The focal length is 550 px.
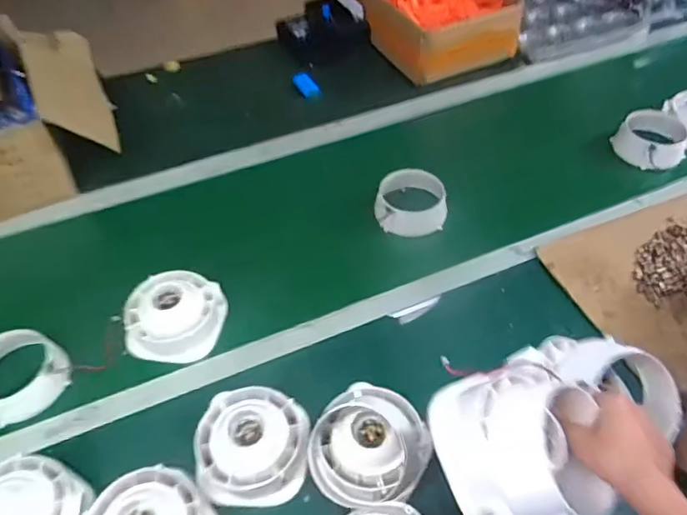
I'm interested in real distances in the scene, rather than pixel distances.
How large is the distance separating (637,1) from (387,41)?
26.40 inches

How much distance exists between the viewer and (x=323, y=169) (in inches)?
49.45

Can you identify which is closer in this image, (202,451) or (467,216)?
(202,451)

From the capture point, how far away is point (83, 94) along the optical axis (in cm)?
106.1

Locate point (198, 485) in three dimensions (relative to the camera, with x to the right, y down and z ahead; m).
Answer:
(-0.177, 0.277, 0.669)

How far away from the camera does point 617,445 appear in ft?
1.551

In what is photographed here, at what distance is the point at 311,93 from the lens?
1247mm

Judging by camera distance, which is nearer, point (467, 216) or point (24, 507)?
point (24, 507)

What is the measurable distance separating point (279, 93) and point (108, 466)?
0.858 m

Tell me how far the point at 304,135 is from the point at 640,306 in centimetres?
68.2

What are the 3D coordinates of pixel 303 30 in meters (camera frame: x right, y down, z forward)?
(-0.097, -0.545, 1.323)

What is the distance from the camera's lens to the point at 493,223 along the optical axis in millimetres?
1178

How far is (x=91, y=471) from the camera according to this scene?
0.705 meters

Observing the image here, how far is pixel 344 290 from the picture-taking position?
1.318 m

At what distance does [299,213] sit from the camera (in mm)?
1286

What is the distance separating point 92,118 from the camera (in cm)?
100.9

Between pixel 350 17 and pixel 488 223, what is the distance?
609 millimetres

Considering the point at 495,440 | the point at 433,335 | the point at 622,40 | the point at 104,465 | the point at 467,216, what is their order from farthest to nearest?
the point at 622,40 > the point at 467,216 > the point at 433,335 > the point at 104,465 > the point at 495,440

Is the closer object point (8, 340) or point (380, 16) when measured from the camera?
point (8, 340)

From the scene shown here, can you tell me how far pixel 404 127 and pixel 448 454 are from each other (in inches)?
31.88

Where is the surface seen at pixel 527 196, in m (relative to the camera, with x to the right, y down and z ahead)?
(0.372, -0.124, 1.115)

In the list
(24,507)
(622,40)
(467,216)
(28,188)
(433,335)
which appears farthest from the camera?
(622,40)

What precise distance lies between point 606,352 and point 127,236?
3.130ft
